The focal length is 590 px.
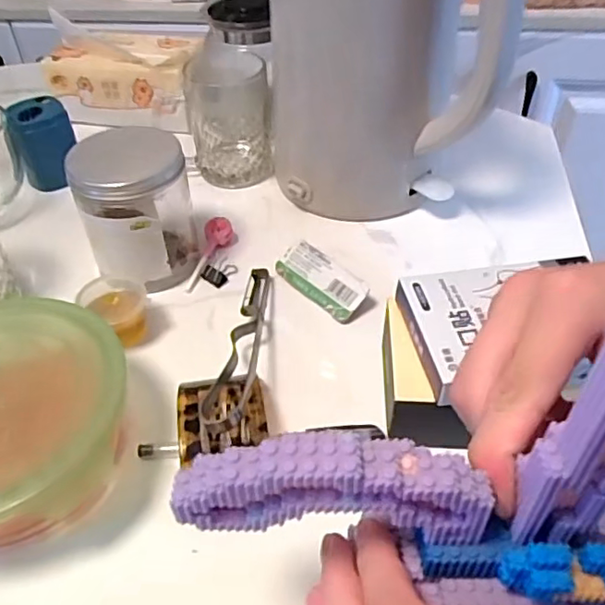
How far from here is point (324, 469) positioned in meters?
0.185

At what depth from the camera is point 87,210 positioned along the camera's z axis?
0.407 metres

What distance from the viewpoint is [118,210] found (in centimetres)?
40.1

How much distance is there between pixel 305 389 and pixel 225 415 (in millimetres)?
54

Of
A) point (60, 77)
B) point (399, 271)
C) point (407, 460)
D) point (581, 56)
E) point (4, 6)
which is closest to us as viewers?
point (407, 460)

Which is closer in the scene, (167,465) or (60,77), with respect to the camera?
(167,465)

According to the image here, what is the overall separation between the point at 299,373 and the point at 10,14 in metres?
0.794

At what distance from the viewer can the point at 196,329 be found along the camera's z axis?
1.401 feet

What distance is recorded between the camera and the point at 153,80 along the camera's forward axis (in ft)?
1.935

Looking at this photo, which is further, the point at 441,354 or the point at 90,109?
the point at 90,109

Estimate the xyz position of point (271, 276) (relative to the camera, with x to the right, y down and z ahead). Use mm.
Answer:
(-25, -20, 462)

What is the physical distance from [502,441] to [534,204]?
1.197 ft

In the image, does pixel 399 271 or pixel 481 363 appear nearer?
pixel 481 363

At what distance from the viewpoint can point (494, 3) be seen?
39.9 cm

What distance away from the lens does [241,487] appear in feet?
0.620

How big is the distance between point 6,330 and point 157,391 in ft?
0.331

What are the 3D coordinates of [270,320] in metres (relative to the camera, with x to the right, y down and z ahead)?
(-0.024, 0.014, 0.430)

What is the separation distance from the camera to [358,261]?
1.584 feet

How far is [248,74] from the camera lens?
21.94 inches

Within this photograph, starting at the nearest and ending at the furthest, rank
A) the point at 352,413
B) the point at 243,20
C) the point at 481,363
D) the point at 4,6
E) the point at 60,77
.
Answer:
the point at 481,363 → the point at 352,413 → the point at 243,20 → the point at 60,77 → the point at 4,6

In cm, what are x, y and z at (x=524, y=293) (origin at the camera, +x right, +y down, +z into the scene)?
(8.5, -0.4, 22.7)

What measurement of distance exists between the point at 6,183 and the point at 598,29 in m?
0.734

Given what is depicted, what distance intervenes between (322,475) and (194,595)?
161 mm
